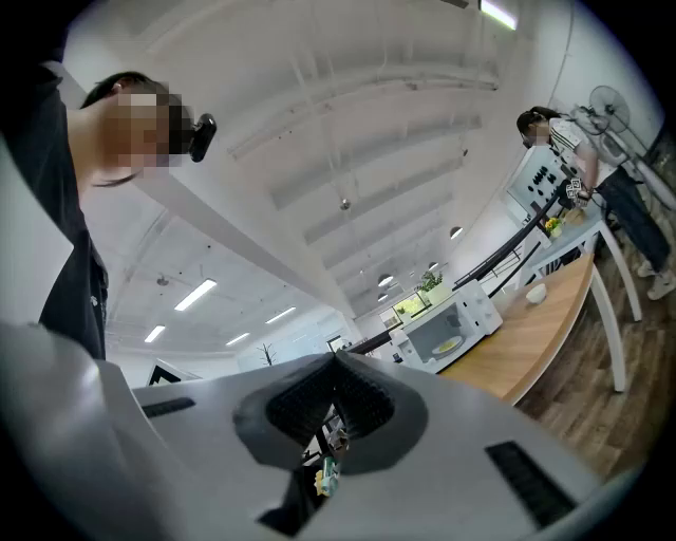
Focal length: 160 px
<question>How far is the spot at pixel (352,241) from me, looking through this camera? (in centimetres)</question>
<answer>Estimated at 440 cm.</answer>
<question>Find the depth of the spot at pixel (350,134). (in centimetres)</question>
<answer>Its depth is about 205 cm.</answer>
<question>Of the spot at pixel (293,224) and the spot at pixel (322,146), which one is farther from the camera?</question>
<answer>Probably the spot at pixel (293,224).</answer>
<question>Please tell me whether the spot at pixel (455,170) or the spot at pixel (303,197) is farther from the camera.</question>
<answer>The spot at pixel (455,170) is more distant.</answer>
<question>Tell me the distance from the viewpoint to the spot at pixel (355,167). (in centimetres)</question>
<answer>Close to 263 cm.</answer>
